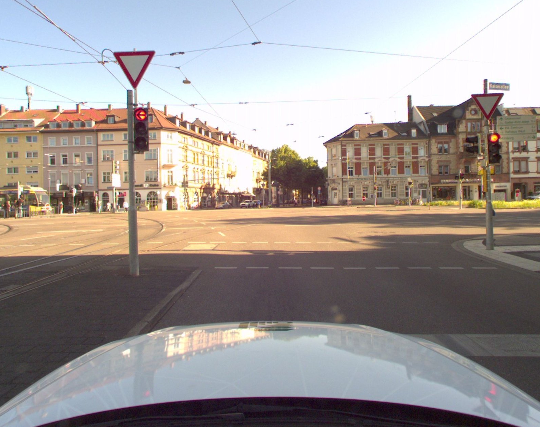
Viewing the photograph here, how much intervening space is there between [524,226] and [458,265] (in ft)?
34.9

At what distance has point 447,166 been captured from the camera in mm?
58274

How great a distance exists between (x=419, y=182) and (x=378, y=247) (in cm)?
5344

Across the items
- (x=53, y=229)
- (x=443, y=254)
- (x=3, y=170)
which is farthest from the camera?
(x=3, y=170)

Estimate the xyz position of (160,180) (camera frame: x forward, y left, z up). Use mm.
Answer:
(57255, 19193, 5789)

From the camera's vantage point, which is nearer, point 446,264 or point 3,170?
point 446,264

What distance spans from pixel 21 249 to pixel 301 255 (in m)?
8.31

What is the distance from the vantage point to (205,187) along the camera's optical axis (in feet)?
224

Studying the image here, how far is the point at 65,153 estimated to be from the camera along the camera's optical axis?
186 ft

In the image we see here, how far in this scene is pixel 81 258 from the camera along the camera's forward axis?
8.10 m

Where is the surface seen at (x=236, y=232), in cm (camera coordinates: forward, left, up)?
(1359, 138, -77)

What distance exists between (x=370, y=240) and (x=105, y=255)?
26.7 ft

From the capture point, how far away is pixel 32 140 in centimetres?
5978

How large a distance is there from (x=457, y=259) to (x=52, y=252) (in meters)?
10.5

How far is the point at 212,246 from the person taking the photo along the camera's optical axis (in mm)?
9563

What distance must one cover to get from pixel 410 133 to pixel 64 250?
5948cm

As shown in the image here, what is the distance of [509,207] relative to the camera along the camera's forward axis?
28.7 meters

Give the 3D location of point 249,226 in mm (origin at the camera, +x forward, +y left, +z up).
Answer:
(16397, 1061, -622)

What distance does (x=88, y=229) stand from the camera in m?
16.6

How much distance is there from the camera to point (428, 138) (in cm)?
5689

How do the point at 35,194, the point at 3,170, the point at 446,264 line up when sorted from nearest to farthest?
the point at 446,264
the point at 35,194
the point at 3,170

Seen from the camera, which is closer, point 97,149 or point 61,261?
point 61,261

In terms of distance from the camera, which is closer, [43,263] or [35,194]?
[43,263]
